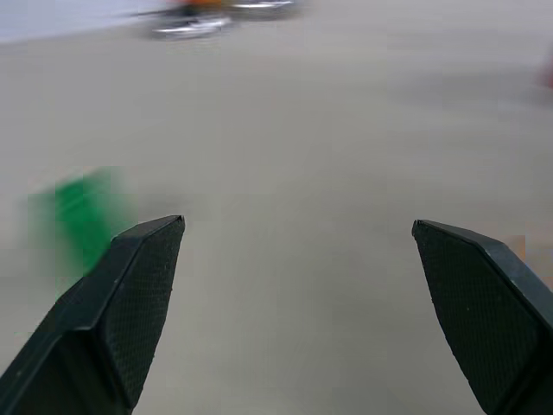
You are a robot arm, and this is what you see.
Measured from the camera, point x=143, y=261 is seven centimetres away.
The Euclidean distance from point x=148, y=233 to point x=120, y=318 measures two centimetres.
Looking through the camera, point x=492, y=334 is about seven centimetres away.
The camera depth at point x=120, y=318 is six centimetres.
